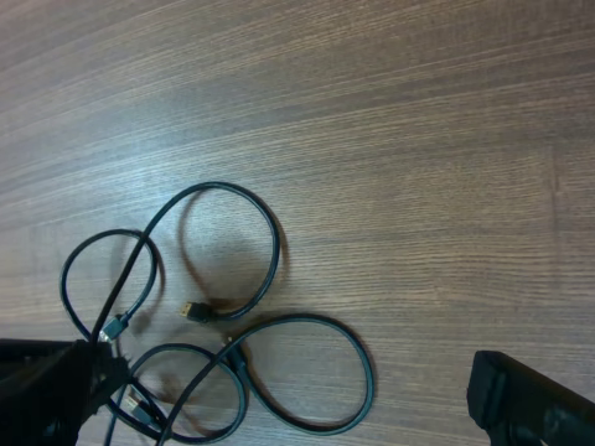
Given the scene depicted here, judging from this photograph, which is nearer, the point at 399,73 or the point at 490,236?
the point at 490,236

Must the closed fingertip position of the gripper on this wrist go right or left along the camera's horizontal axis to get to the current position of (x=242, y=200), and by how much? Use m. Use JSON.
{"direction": "left", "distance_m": 0.044}

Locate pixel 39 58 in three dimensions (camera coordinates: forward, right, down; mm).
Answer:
(425, -281, -179)

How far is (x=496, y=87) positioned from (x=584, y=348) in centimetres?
17.8

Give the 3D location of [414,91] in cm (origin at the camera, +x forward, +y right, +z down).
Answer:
(29.3, 8.5, -9.6)

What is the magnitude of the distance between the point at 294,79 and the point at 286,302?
0.18 meters

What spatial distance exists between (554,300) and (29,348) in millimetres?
354

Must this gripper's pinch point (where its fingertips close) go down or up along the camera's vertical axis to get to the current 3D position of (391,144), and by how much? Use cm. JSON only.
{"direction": "up", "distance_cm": 9.3}

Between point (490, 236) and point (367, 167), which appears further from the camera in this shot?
point (367, 167)

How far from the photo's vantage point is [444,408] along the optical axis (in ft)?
0.93

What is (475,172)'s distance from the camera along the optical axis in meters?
0.28

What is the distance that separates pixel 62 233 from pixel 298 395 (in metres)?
0.29

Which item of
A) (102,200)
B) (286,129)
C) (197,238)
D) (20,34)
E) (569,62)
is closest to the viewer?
(569,62)

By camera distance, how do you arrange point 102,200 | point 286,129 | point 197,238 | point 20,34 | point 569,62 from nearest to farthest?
point 569,62 → point 286,129 → point 197,238 → point 102,200 → point 20,34

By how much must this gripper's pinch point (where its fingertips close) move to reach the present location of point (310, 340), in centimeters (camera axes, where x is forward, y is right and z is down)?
(22.2, 1.3, 5.7)

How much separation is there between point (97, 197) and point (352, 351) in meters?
0.28

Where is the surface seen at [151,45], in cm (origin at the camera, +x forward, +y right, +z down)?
(37.3, -13.8, -16.8)

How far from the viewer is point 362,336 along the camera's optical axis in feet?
0.99

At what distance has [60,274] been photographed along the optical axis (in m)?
0.41

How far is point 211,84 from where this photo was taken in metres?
0.35

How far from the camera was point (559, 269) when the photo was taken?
0.26 meters

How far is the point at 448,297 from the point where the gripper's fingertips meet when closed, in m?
0.22

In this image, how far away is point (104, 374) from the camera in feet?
0.84

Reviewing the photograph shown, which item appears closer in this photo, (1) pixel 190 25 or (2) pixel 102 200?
(1) pixel 190 25

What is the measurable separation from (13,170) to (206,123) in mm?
253

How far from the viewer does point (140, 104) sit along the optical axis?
37.7 centimetres

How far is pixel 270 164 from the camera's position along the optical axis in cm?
33.0
